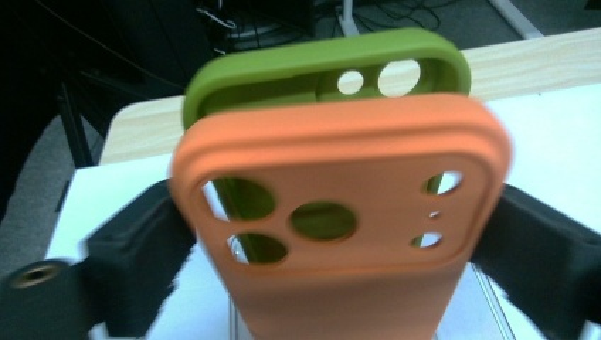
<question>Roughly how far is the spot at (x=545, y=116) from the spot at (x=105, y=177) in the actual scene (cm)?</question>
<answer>The distance is about 36.5 cm.</answer>
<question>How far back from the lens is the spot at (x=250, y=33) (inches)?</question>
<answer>54.5 in or so.</answer>
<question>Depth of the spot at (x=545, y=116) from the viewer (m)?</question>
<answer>Approximately 0.244 m.</answer>
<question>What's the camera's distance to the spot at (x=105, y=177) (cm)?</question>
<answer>Somewhere near 25.8 cm.</answer>
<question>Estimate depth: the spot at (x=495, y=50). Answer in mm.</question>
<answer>I'd say 326 mm.</answer>
